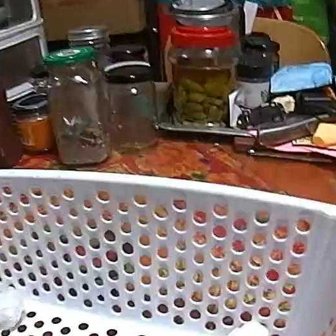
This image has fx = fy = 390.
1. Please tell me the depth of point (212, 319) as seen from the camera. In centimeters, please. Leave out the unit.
24.8
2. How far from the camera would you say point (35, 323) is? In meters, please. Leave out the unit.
0.267
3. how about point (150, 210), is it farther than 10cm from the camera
Yes
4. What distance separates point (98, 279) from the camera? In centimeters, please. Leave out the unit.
26.3
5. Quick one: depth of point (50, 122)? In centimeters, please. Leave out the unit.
50.4
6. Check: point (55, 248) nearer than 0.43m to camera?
Yes
